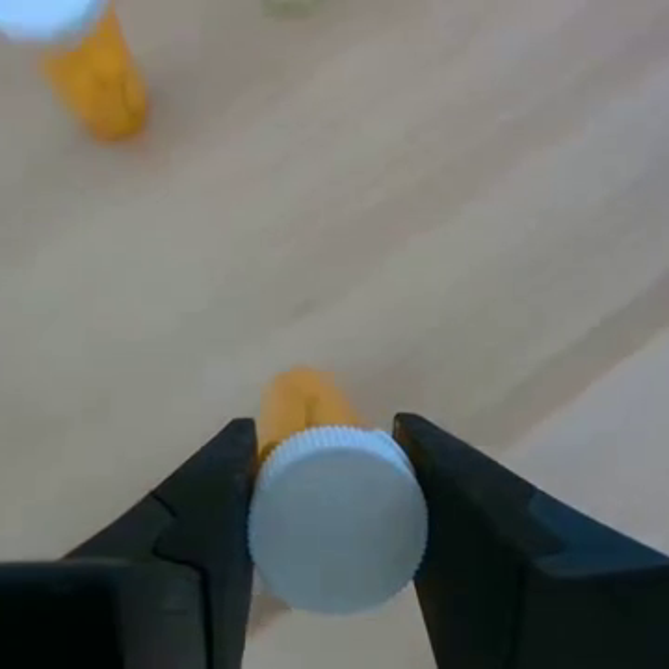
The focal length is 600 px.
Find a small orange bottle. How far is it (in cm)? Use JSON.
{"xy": [326, 491], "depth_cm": 8.0}
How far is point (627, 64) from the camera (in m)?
0.18
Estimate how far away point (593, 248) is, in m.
0.17
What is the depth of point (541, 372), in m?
0.22
